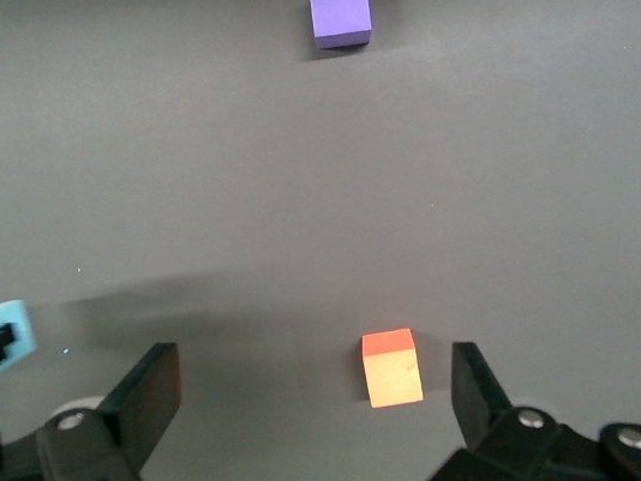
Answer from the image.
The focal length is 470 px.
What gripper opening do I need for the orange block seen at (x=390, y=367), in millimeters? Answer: 63
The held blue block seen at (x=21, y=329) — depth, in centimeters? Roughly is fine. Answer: 48
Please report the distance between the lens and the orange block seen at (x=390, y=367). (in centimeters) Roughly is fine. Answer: 53
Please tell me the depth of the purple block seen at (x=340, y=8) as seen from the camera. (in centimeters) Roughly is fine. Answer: 49
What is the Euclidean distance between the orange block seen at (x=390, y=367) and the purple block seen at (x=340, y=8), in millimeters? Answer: 399
